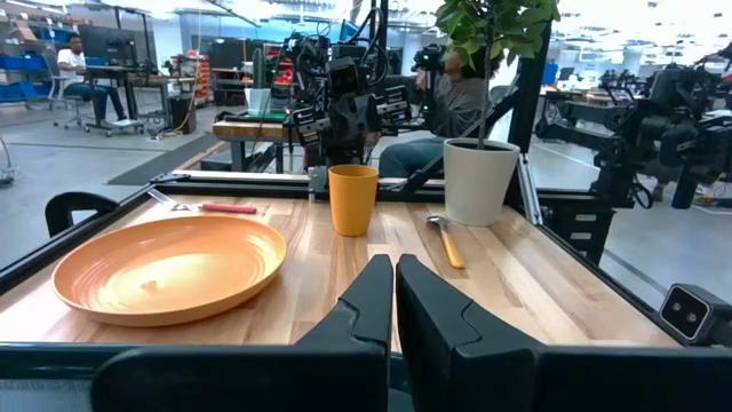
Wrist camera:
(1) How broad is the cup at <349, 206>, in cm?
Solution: 7.1 cm
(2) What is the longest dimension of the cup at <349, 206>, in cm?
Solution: 11.8 cm
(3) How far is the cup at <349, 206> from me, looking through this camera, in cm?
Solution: 58.1 cm
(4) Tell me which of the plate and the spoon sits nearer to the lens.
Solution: the plate
